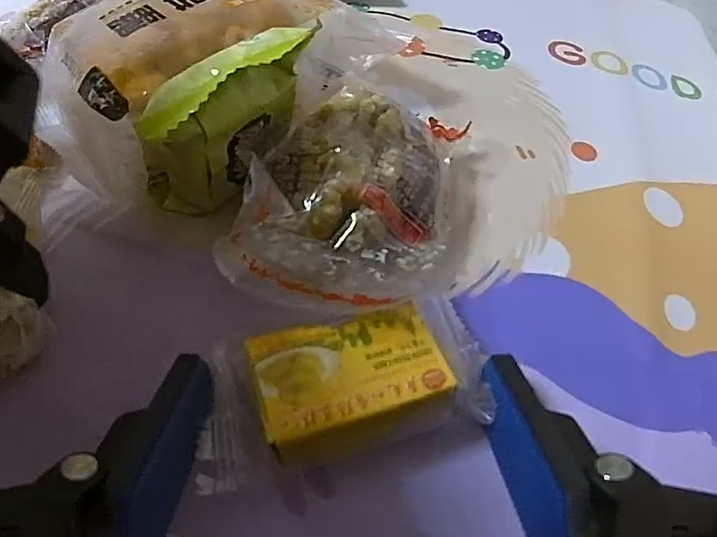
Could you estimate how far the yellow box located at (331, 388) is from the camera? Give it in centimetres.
It's about 10.6 centimetres away.

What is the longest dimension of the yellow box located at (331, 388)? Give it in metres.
Roughly 0.042 metres.

